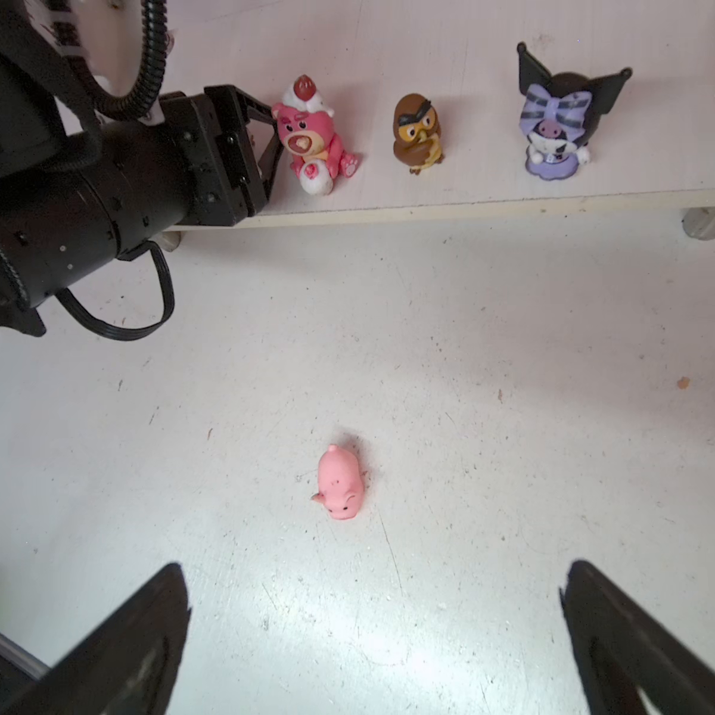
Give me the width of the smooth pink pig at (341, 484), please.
3.4 cm
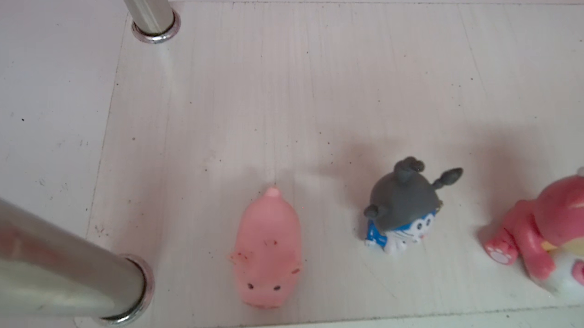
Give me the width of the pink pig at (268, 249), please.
3.0 cm
